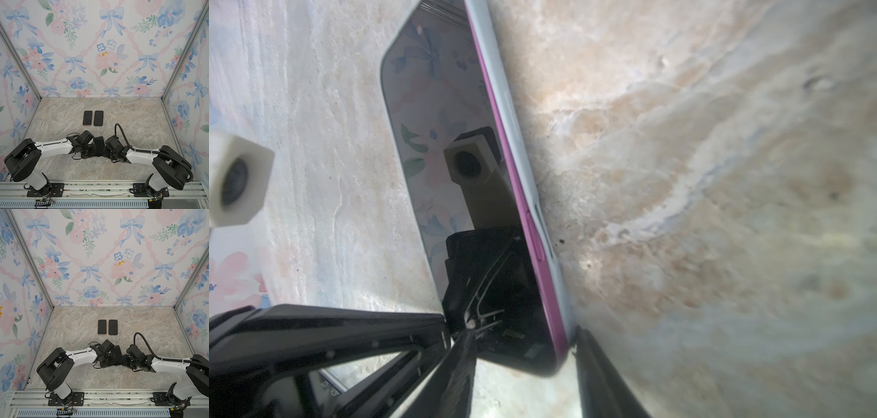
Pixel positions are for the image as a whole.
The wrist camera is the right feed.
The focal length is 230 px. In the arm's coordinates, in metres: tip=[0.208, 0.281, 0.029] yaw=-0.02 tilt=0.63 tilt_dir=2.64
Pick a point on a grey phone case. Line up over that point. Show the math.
Grey phone case: pixel (515, 126)
Spot straight below the gripper: (530, 334)
Gap right in the image ~ -0.010 m
Gap up in the image ~ 0.080 m
Image right, in the arm's axes = (cos(yaw), sin(yaw)) = (cos(-0.02), sin(-0.02)) = (1.000, -0.020)
Image up, in the arm's axes = (-sin(yaw), cos(yaw)) = (0.020, 1.000)
Move = gap right * image right + gap up * image up = -0.010 * (1.000, -0.020) + 0.080 * (0.020, 1.000) = (-0.008, 0.080) m
New position = tip + move = (0.208, 0.281) + (-0.008, 0.080) = (0.200, 0.361) m
Length of the move = sqrt((-0.008)**2 + 0.080**2) = 0.080 m
Lined up before moving (within 0.02 m)? 0.080 >= 0.02, so no
